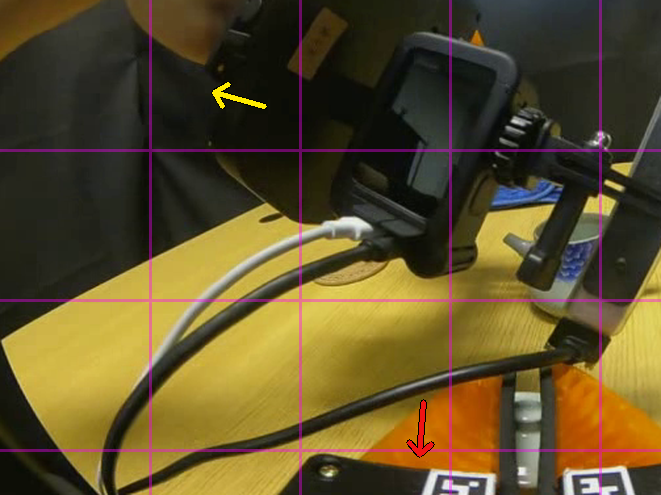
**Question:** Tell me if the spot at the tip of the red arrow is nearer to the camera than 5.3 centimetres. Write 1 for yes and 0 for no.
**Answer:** 0

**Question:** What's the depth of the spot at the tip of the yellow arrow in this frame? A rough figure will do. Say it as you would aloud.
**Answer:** Ninety-one centimetres.

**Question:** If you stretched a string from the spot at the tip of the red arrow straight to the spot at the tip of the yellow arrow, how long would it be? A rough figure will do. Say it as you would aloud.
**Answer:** Ninety-eight centimetres.

